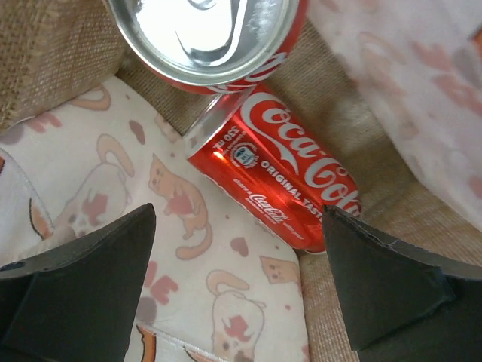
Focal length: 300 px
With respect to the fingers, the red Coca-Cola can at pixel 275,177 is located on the right.
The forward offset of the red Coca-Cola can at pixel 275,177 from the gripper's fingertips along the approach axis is 23 millimeters.
